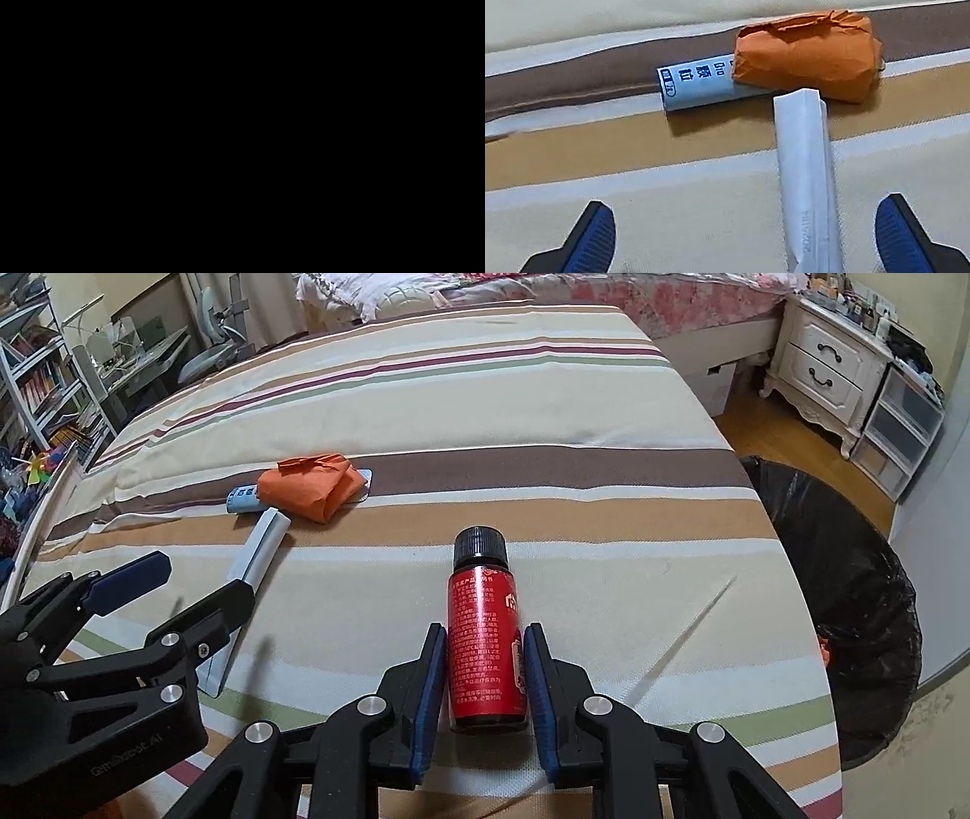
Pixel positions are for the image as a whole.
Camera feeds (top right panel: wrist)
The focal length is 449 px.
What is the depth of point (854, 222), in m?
0.13
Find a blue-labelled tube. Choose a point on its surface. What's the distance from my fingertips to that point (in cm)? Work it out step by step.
Where the fingertips would meet: at (743, 210), depth ≈ 13.1 cm
Blue-labelled tube: at (694, 85), depth ≈ 15.5 cm
Forward = object depth − fingertip depth = 15.5 − 13.1 = 2.4 cm
Right of the fingertips ≈ -1.7 cm
Down from the fingertips ≈ -3.8 cm
Total distance = √(forward² + right² + down²) = √(2.4² + (-1.7)² + (-3.8)²) = 4.8 cm
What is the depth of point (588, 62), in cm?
17.9
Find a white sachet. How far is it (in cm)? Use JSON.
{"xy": [807, 247], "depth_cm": 11.8}
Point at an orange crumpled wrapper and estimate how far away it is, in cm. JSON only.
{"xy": [807, 56], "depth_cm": 15.5}
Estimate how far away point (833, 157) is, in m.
0.15
